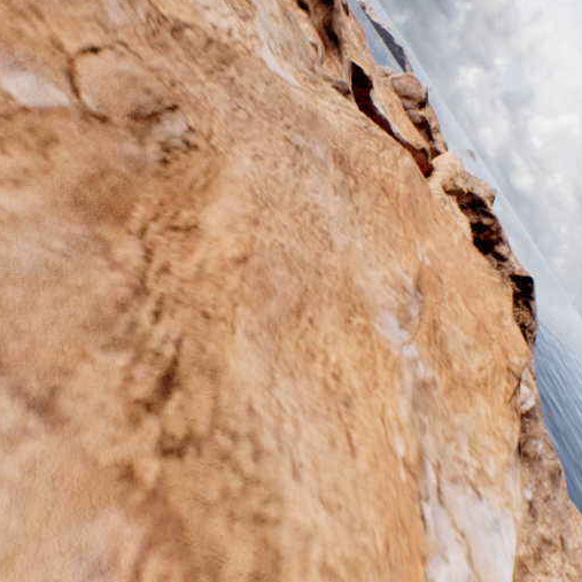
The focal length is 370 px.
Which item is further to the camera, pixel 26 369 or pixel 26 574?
pixel 26 369

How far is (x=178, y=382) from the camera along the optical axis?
345cm

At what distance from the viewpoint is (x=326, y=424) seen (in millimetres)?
4474

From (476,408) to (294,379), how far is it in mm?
5086

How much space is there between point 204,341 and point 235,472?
127cm

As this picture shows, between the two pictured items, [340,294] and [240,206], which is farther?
[340,294]

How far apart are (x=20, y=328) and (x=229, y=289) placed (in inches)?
85.1

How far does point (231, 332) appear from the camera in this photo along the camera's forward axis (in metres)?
4.16

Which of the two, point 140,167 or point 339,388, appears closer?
point 140,167

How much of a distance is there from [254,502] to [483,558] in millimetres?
4589

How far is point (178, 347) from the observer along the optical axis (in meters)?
3.63

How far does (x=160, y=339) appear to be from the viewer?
3.54m

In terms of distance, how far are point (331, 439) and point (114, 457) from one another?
7.84ft

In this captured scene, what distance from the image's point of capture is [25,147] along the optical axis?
3325 millimetres

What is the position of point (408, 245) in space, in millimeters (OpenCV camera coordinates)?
(2558, -1033, 8270)

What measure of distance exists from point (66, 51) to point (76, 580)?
509 centimetres

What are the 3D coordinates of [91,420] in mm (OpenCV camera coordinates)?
(-1602, 1033, 2895)

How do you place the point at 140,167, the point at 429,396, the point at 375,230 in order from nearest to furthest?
the point at 140,167
the point at 429,396
the point at 375,230

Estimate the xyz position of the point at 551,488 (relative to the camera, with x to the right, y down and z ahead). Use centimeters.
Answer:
(1558, 1180, 2417)

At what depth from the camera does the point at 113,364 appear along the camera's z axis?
10.4ft

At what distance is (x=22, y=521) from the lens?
7.80 ft

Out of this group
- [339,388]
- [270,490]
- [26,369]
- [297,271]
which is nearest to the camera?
[26,369]

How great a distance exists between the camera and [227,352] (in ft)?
13.0
